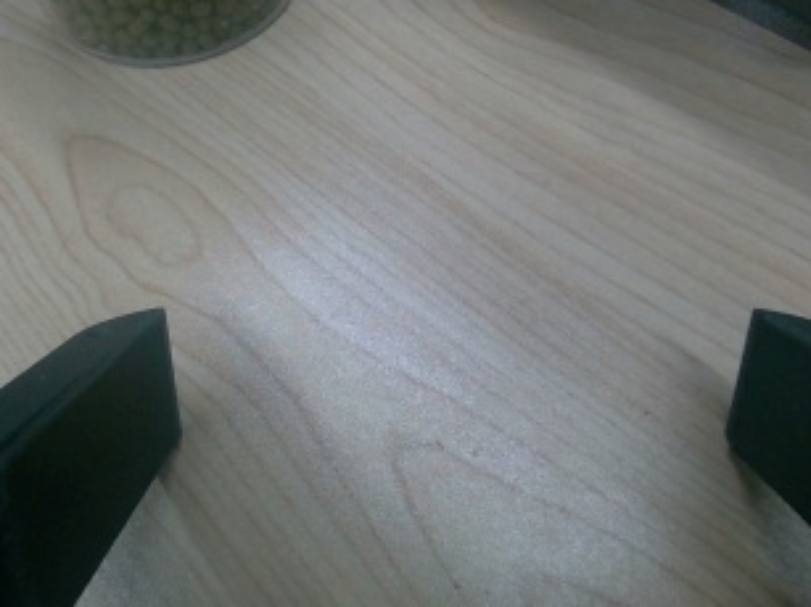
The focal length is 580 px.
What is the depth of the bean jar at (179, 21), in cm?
11.3
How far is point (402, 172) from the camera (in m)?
0.10
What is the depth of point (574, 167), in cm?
10.4
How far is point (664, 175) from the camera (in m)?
0.10
